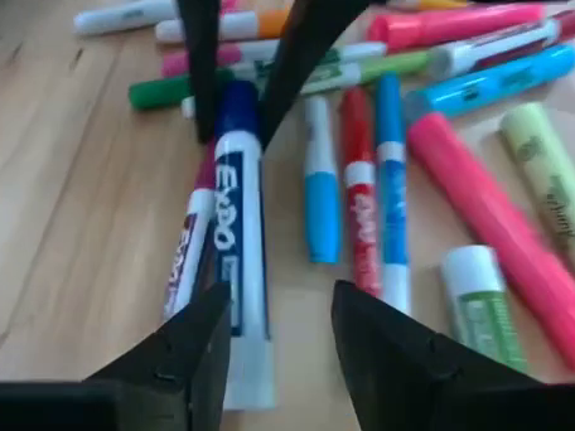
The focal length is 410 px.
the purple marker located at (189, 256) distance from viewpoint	5.4 inches
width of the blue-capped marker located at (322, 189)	0.5 inches
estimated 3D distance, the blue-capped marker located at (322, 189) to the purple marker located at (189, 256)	2.2 inches
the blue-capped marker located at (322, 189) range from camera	6.1 inches
